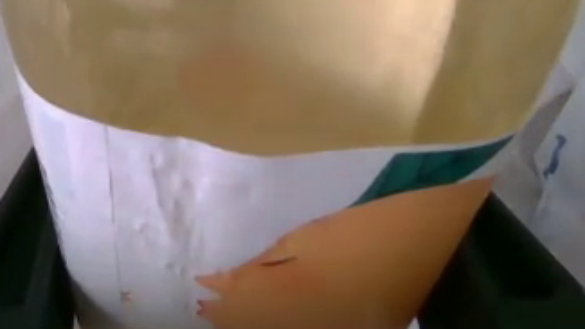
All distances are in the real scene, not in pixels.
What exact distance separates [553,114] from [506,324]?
0.156 m

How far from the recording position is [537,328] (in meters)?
0.079

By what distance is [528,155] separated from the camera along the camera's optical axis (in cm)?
21.0

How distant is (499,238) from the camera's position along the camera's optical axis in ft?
0.303

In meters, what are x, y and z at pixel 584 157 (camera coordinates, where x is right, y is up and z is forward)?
(0.092, 0.003, 0.210)

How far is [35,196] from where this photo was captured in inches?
3.52

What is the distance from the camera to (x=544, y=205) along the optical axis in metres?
0.200

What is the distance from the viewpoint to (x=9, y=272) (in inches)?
3.08

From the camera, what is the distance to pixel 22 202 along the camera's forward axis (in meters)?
0.088

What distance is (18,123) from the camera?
0.518 feet

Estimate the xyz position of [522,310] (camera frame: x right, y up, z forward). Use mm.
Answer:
(28, -18, 81)

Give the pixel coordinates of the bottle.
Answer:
[281,142]
